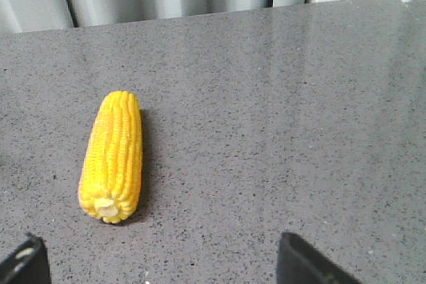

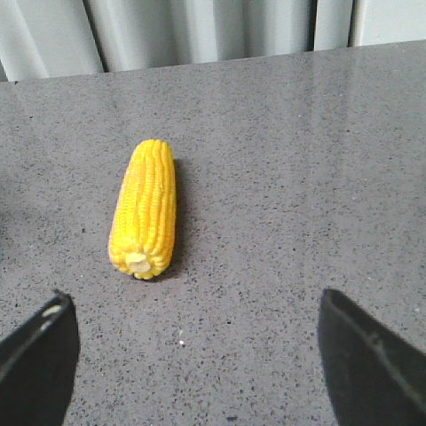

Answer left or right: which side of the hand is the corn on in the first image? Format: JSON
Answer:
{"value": "left"}
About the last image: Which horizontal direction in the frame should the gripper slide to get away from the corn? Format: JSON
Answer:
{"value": "right"}
